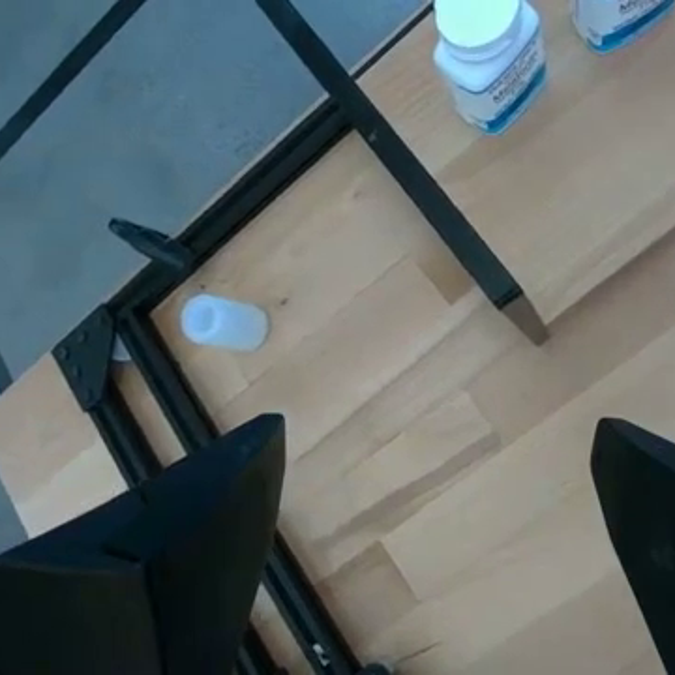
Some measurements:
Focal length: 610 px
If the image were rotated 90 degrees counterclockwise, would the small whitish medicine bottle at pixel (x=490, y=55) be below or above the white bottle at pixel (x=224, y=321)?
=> above
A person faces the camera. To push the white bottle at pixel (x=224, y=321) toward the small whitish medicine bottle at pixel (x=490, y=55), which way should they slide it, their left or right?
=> left
